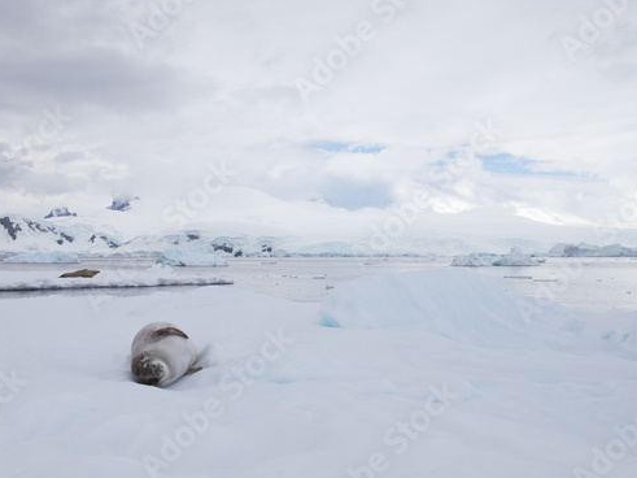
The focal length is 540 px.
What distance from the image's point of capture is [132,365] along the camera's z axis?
20.6 feet

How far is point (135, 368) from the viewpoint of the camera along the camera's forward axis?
20.3 feet

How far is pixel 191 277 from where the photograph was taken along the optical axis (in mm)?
40730

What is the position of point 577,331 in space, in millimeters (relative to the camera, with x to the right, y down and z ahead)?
(4741, 1733, 10459)

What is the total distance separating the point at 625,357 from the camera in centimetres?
893

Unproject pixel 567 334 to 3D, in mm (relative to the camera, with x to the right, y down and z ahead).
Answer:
(4343, 1701, 9974)

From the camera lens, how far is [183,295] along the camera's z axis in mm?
13397

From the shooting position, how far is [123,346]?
7692 mm

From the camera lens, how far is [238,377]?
631 centimetres

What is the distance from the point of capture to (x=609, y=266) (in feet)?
216

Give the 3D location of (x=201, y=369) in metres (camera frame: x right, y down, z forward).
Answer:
(-1.56, 1.70, 6.94)

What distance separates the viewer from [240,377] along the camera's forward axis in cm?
630
